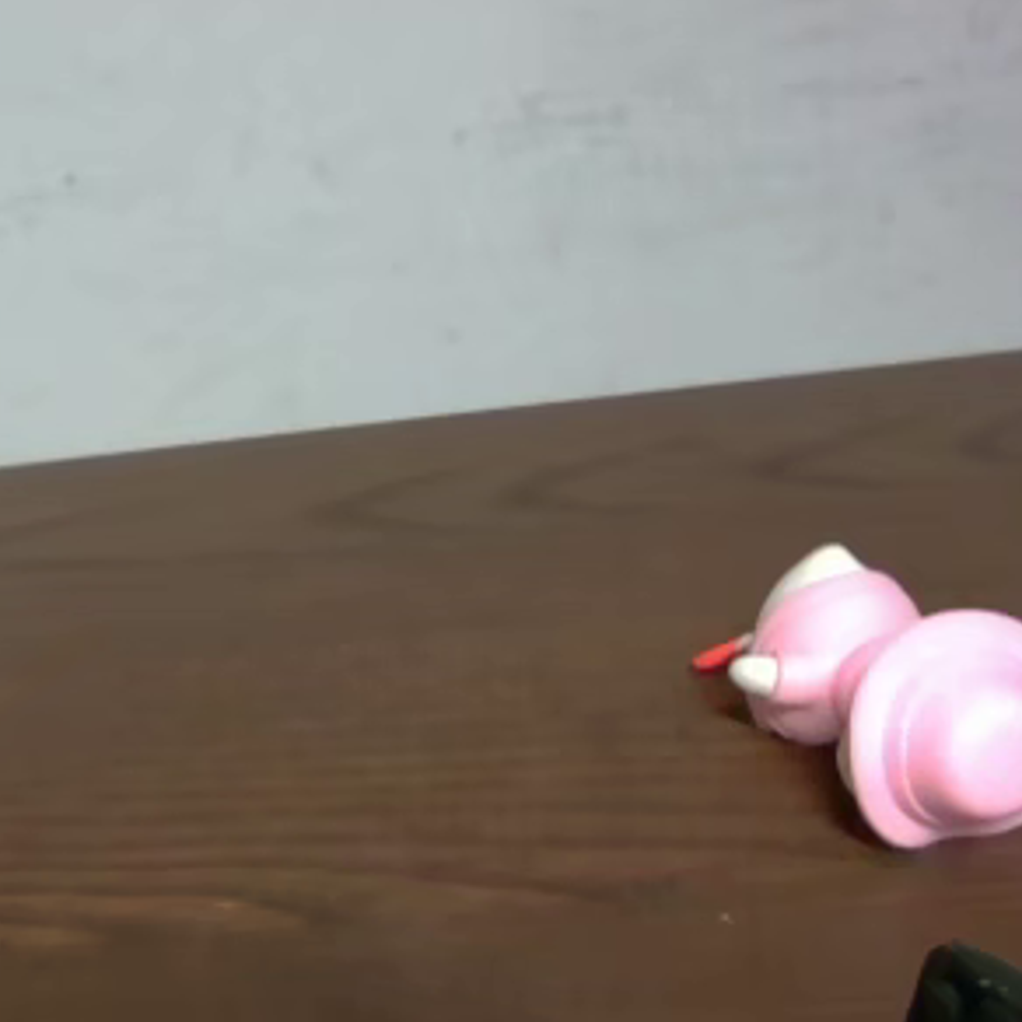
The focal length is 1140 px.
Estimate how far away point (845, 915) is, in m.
0.303
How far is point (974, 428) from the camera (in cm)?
52.2
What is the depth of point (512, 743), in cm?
38.0
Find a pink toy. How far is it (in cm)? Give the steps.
Location: (946, 701)
Endpoints: (842, 767), (981, 614)
Apparent size = sqrt((981 - 842)^2 + (767 - 614)^2) = 207 px
Actual size ≈ 5.5 cm
Depth = focal length * actual size / apparent size = 1140 * 5.5 / 207 = 30.3 cm
